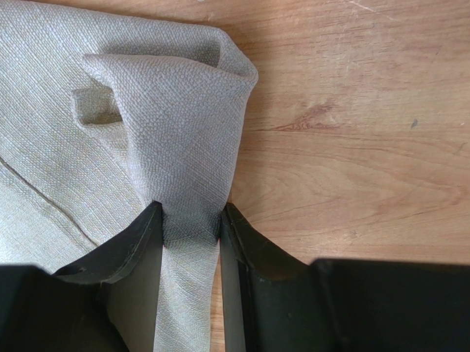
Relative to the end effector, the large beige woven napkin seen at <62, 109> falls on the left.
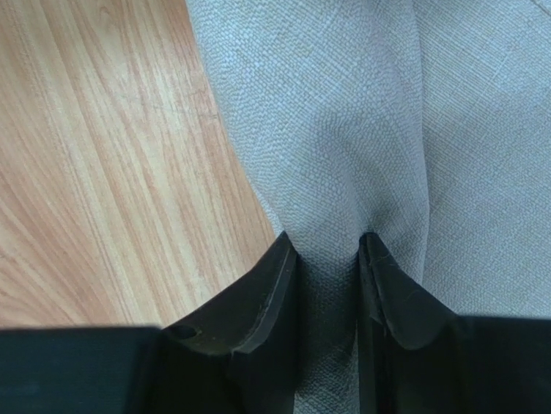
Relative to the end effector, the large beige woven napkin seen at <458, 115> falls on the right.
